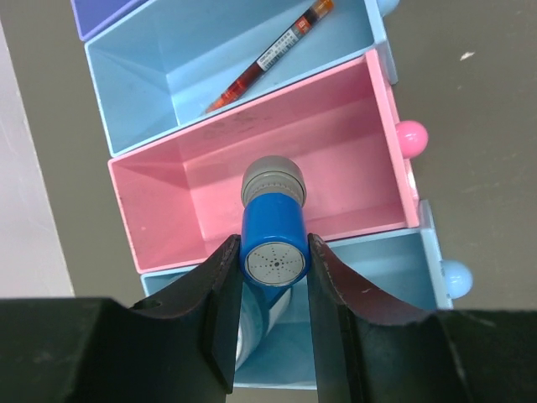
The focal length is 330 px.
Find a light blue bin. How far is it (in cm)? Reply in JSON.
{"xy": [169, 58], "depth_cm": 24.3}
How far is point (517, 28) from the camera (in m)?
0.171
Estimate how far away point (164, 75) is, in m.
0.258
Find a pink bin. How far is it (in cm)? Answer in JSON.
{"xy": [332, 121], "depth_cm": 21.4}
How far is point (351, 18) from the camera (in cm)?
20.0
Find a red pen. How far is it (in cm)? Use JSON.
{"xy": [300, 27], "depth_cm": 20.6}
